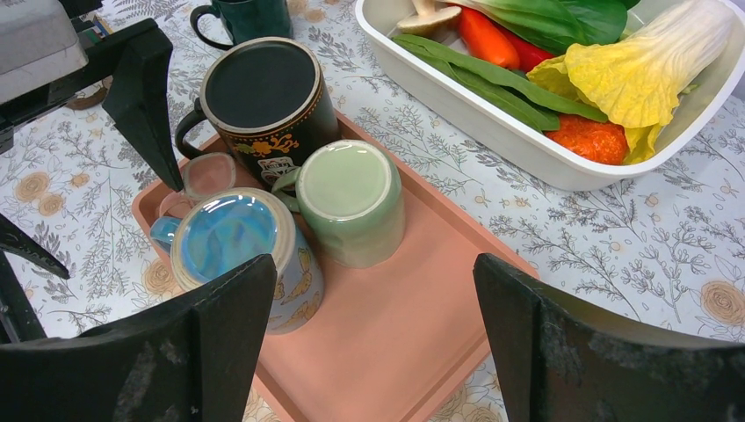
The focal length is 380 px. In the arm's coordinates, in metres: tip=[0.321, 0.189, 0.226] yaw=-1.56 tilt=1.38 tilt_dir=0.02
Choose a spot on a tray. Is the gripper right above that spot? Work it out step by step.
Tray: pixel (373, 364)
Spot straight below the gripper: (389, 348)
Error right in the picture ≈ -0.014 m
Error up in the picture ≈ -0.013 m
Picture right, in the arm's axes = (cos(yaw), sin(yaw)) = (cos(-1.56), sin(-1.56)) = (0.011, -1.000)
Picture up, in the arm's axes = (-sin(yaw), cos(yaw)) = (1.000, 0.011)
Move = error right × picture right + error up × picture up = -0.014 × (0.011, -1.000) + (-0.013) × (1.000, 0.011) = (-0.013, 0.014) m
New position = tip + move = (0.321, 0.189) + (-0.013, 0.014) = (0.308, 0.203) m
Distance to move = √((-0.013)² + 0.014²) = 0.019 m
Lined up (within 0.02 m)? 0.019 < 0.02, so yes
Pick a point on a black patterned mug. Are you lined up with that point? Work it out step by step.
Black patterned mug: pixel (264, 105)
Spot straight below the gripper: (389, 348)
Error right in the picture ≈ -0.092 m
Error up in the picture ≈ 0.165 m
Picture right, in the arm's axes = (cos(yaw), sin(yaw)) = (cos(-1.56), sin(-1.56)) = (0.011, -1.000)
Picture up, in the arm's axes = (-sin(yaw), cos(yaw)) = (1.000, 0.011)
Move = error right × picture right + error up × picture up = -0.092 × (0.011, -1.000) + 0.165 × (1.000, 0.011) = (0.164, 0.094) m
New position = tip + move = (0.321, 0.189) + (0.164, 0.094) = (0.485, 0.283) m
Distance to move = √(0.164² + 0.094²) = 0.189 m
Lined up (within 0.02 m)? 0.189 ≥ 0.02, so no
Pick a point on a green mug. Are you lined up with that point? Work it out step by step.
Green mug: pixel (255, 18)
Spot straight below the gripper: (389, 348)
Error right in the picture ≈ -0.152 m
Error up in the picture ≈ 0.367 m
Picture right, in the arm's axes = (cos(yaw), sin(yaw)) = (cos(-1.56), sin(-1.56)) = (0.011, -1.000)
Picture up, in the arm's axes = (-sin(yaw), cos(yaw)) = (1.000, 0.011)
Move = error right × picture right + error up × picture up = -0.152 × (0.011, -1.000) + 0.367 × (1.000, 0.011) = (0.365, 0.156) m
New position = tip + move = (0.321, 0.189) + (0.365, 0.156) = (0.686, 0.345) m
Distance to move = √(0.365² + 0.156²) = 0.397 m
Lined up (within 0.02 m)? 0.397 ≥ 0.02, so no
